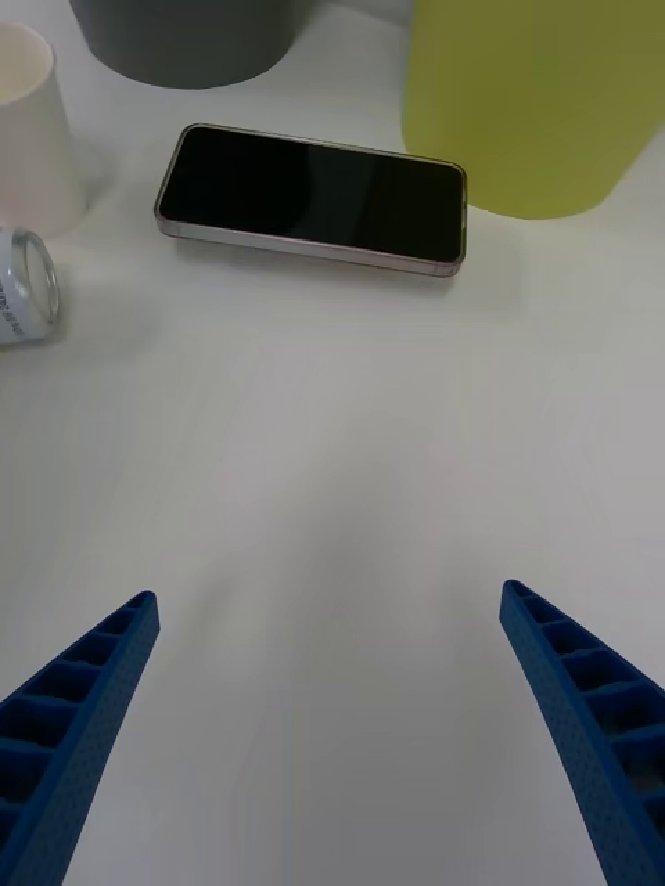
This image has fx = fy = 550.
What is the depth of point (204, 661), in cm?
21.9
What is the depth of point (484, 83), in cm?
28.6
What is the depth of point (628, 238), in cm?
34.9
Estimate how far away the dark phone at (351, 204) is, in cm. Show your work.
Real size ≈ 16.2 cm
Edge pixels: (165, 177), (465, 222)
Size in the image = √((465 − 165)² + (222 − 177)²) = 303 px
Depth = focal length × real size / size in the image = 550 × 16.2 / 303 = 29.4 cm
